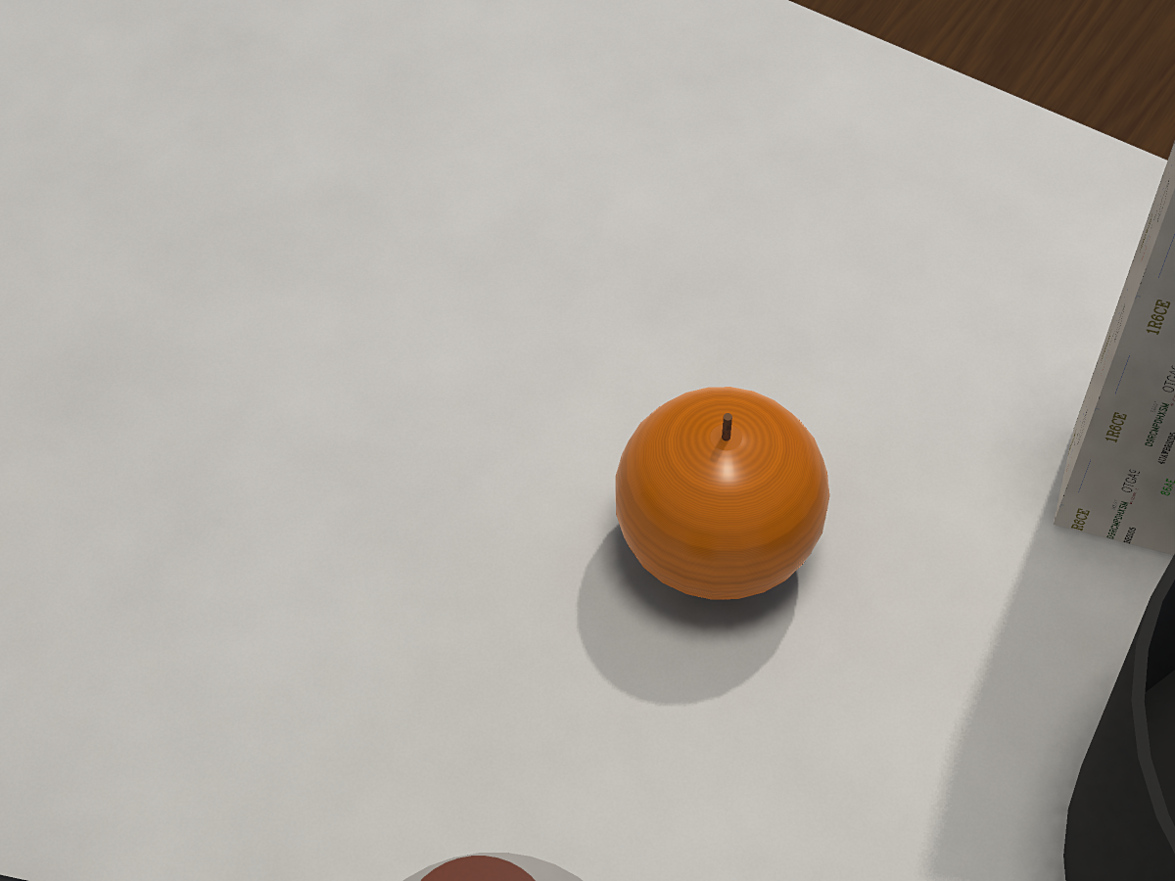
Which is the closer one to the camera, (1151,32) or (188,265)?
(188,265)

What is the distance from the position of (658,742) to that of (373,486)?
0.412ft

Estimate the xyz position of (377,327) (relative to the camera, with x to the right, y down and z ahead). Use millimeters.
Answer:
(-71, -38, 628)

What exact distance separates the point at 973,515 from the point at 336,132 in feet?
0.883

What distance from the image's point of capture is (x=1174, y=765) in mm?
529

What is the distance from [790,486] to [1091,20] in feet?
4.243

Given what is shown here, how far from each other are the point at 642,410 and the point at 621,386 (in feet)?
0.040

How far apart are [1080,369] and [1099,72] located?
3.684 feet

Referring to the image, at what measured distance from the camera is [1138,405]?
521 mm

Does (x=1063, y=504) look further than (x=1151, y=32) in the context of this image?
No

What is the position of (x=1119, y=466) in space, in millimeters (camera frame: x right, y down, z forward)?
(155, 8, 546)

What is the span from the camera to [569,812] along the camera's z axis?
1.732ft

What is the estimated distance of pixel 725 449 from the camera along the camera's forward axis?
0.527m

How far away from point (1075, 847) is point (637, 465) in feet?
0.522

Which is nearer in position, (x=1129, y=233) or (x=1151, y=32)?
(x=1129, y=233)

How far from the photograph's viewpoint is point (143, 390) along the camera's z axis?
0.614 m

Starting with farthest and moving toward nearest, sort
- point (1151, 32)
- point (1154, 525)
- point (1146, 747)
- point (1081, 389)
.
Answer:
point (1151, 32), point (1081, 389), point (1154, 525), point (1146, 747)

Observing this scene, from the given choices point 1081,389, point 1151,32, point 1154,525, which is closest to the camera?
point 1154,525

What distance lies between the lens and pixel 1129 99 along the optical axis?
1636 mm

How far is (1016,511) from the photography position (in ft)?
1.912

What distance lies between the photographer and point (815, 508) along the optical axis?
21.08 inches

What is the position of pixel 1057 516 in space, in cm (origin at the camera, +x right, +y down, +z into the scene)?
(14.5, 2.3, 57.5)

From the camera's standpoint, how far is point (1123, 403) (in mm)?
522
